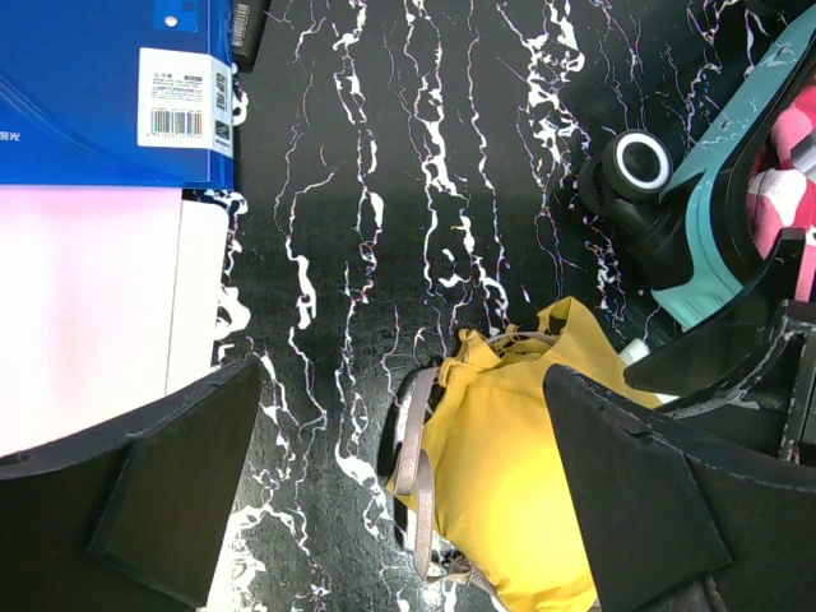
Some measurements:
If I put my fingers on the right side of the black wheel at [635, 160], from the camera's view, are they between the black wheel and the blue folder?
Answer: No
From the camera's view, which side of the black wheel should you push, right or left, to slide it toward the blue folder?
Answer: Right
